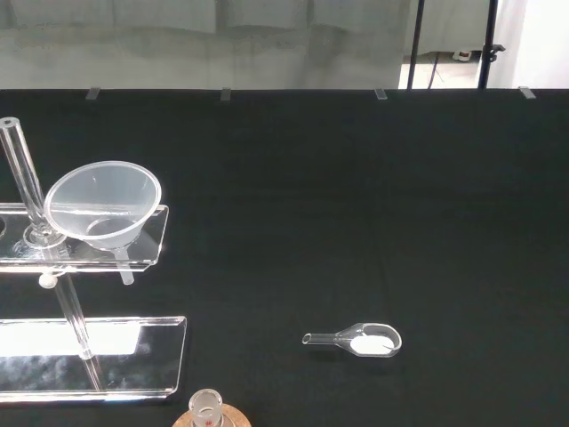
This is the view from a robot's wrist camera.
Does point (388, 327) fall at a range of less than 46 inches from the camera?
Yes.
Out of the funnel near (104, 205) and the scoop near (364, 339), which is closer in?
The funnel.
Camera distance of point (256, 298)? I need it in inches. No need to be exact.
25 inches.
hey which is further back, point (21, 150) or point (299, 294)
Point (299, 294).
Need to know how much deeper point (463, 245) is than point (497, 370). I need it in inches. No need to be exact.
6 inches.
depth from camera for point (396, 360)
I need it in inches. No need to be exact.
23 inches.
